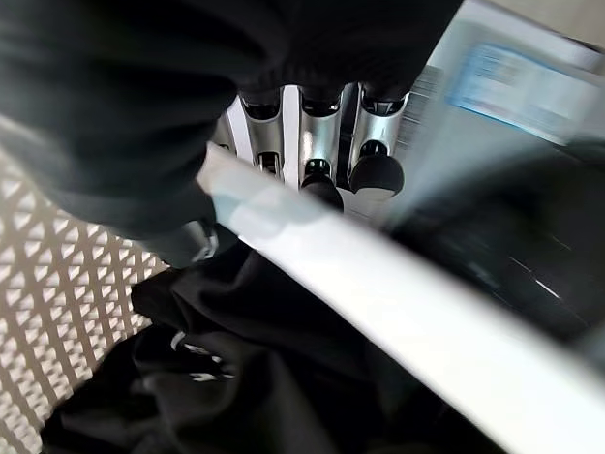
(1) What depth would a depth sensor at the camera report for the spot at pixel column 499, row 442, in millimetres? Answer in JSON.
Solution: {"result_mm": 87}
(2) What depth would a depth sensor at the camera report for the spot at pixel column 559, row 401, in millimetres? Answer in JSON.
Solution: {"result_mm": 82}
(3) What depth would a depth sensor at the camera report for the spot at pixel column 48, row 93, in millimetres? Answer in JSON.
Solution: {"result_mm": 42}
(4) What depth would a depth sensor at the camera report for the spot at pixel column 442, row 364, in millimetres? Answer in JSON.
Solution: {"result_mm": 96}
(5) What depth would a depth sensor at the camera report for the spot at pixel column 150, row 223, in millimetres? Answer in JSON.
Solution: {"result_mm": 73}
